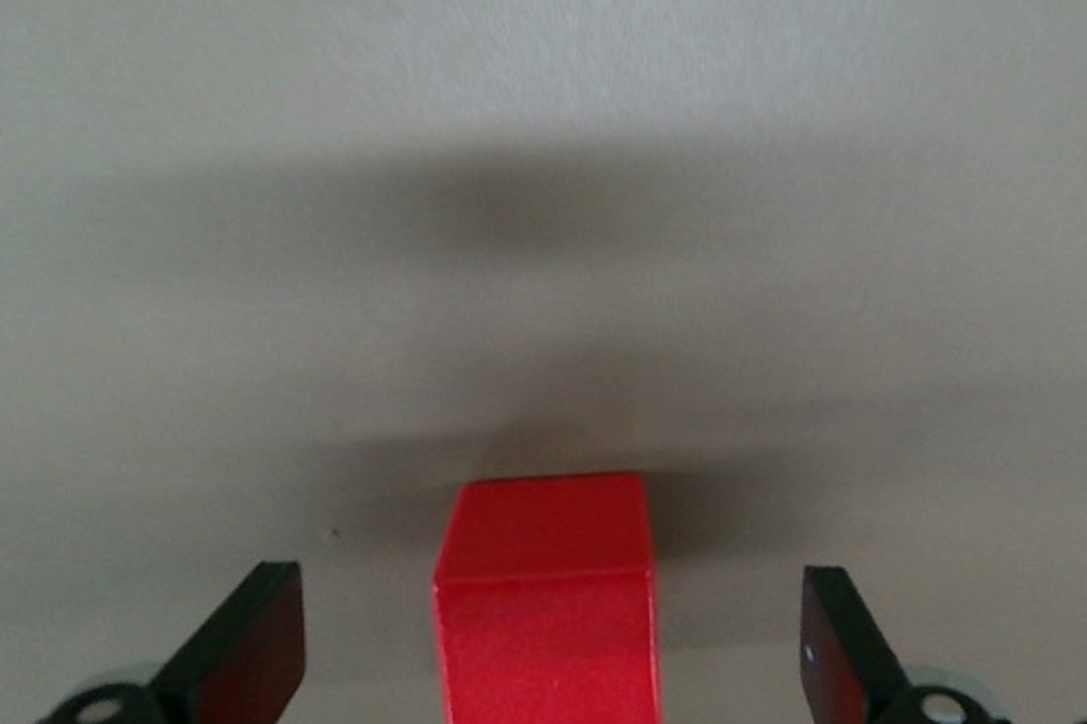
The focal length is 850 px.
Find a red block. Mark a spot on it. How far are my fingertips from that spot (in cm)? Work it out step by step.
Where the fingertips would meet: at (555, 585), depth ≈ 16.4 cm
Red block: at (552, 652), depth ≈ 18.7 cm
Ahead = object depth - fingertip depth = 18.7 - 16.4 = 2.3 cm
Right of the fingertips ≈ -0.2 cm
Down from the fingertips ≈ 2.4 cm
Distance = √(ahead² + right² + down²) = √(2.3² + (-0.2)² + 2.4²) = 3.3 cm
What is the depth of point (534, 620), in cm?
18.6
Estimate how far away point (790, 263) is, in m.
0.22
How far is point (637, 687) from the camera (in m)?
0.19
